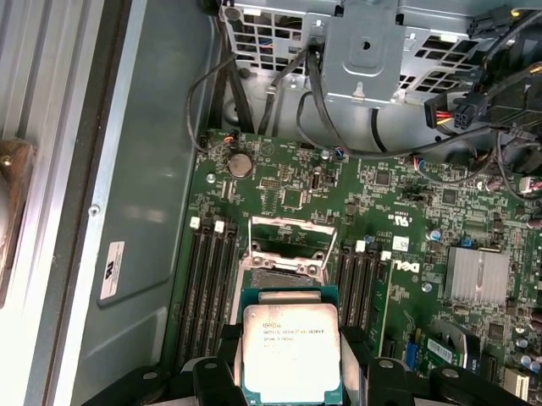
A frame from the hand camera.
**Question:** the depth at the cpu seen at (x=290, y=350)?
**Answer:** 14.3 cm

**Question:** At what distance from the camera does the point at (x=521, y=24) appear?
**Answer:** 20.0 cm

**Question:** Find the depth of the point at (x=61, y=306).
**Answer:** 13.8 cm

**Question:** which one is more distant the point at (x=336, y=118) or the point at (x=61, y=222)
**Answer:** the point at (x=336, y=118)

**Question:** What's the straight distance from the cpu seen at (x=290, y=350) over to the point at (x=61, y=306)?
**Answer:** 9.8 cm

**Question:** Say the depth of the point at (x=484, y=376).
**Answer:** 26.9 cm

